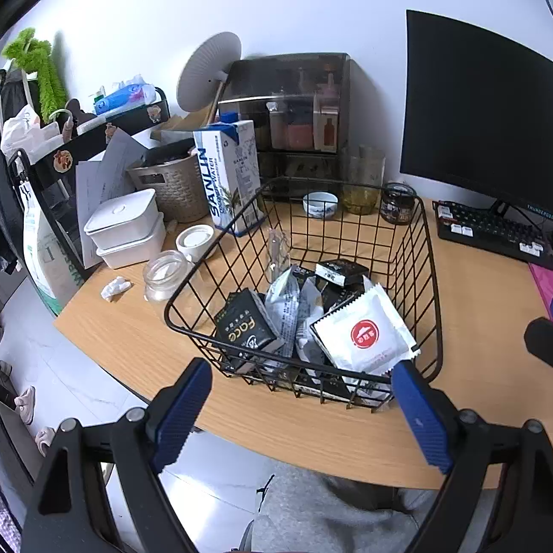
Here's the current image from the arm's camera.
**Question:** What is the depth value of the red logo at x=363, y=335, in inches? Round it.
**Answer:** 8

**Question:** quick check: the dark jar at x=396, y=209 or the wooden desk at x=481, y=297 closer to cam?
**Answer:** wooden desk

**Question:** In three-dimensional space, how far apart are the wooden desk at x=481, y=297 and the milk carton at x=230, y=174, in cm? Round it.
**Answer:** 44

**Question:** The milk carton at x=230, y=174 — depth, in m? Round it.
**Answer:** 0.37

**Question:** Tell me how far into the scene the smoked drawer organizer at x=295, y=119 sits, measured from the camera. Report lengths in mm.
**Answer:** 401

